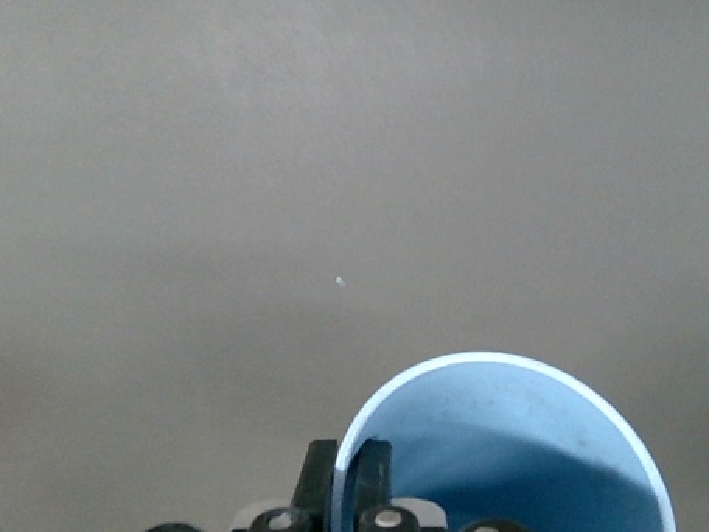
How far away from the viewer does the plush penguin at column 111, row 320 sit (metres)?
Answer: I can't tell, because I don't see any plush penguin.
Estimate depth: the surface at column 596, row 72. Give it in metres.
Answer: 0.379 meters
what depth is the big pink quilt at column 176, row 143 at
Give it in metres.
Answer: I don't see the big pink quilt anywhere in the frame.
